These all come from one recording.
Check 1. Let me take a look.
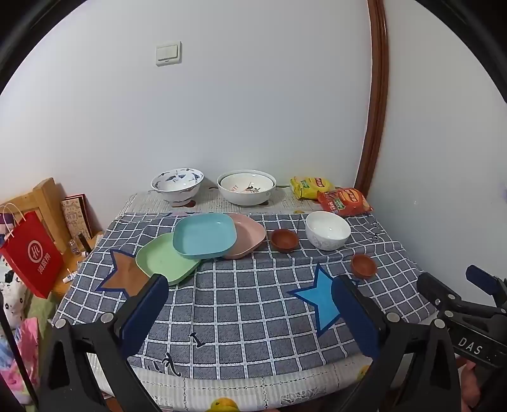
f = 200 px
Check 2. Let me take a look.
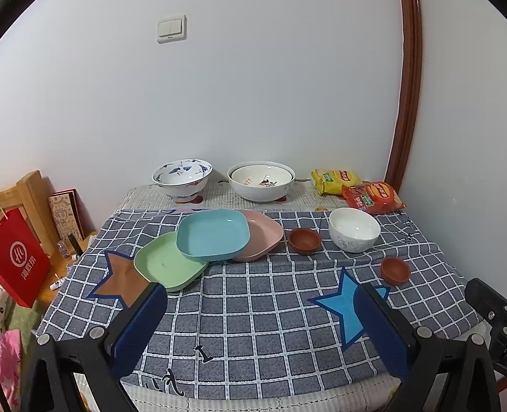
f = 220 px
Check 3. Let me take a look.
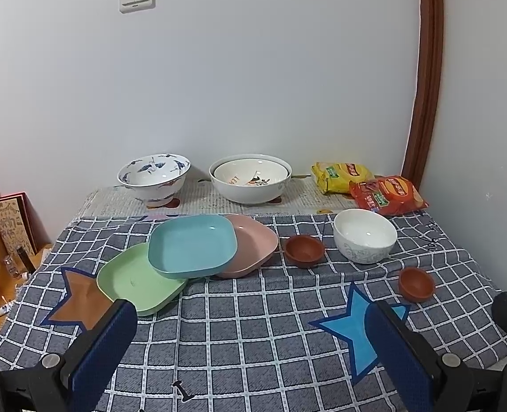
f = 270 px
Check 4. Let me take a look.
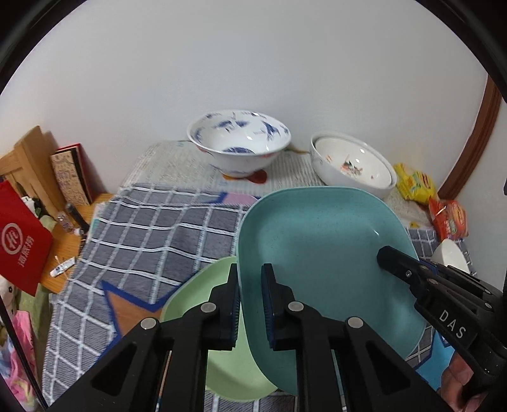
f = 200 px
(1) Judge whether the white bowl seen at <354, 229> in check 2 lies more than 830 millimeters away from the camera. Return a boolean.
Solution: false
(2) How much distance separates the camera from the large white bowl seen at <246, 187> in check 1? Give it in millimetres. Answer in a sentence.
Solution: Looking through the camera, the large white bowl seen at <246, 187> in check 1 is about 710 millimeters away.
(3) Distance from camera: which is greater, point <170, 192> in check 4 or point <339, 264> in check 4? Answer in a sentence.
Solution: Of the pair point <170, 192> in check 4 and point <339, 264> in check 4, the one farther out is point <170, 192> in check 4.
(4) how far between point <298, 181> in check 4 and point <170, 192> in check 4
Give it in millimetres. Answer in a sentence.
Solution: The real-world distance between point <298, 181> in check 4 and point <170, 192> in check 4 is approximately 236 millimeters.
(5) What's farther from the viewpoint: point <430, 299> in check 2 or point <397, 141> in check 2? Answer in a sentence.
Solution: Between point <430, 299> in check 2 and point <397, 141> in check 2, the object deeper in the scene is point <397, 141> in check 2.
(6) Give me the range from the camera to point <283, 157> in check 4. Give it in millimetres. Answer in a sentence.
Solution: The depth of point <283, 157> in check 4 is 411 millimeters.
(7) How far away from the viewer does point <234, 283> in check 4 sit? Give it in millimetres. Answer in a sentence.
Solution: Seen from the camera, point <234, 283> in check 4 lies at a depth of 96 millimeters.
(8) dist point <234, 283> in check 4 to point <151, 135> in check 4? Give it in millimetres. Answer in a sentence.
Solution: The 3D distance between point <234, 283> in check 4 and point <151, 135> in check 4 comes to 467 millimeters.
